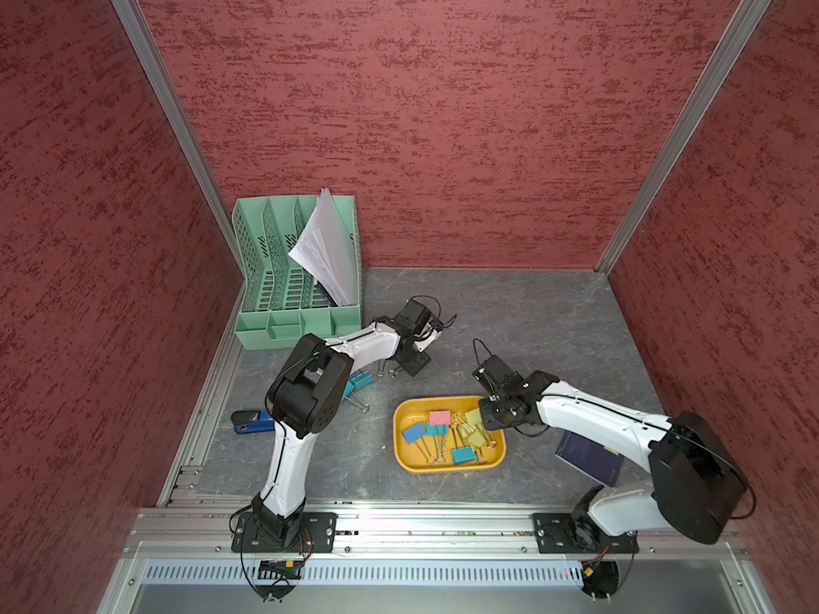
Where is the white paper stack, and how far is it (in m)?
(327, 243), 0.950 m
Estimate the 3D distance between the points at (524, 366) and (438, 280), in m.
0.383
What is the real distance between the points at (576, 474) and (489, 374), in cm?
35.9
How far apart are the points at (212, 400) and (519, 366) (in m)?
0.820
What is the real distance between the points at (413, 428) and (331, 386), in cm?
39.6
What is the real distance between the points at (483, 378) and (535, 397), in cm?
12.7
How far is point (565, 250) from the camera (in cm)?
121.2
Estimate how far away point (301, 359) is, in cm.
56.6
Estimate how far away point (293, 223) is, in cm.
99.8
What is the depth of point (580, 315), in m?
1.121
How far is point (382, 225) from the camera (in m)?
1.131
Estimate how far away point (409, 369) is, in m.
0.904
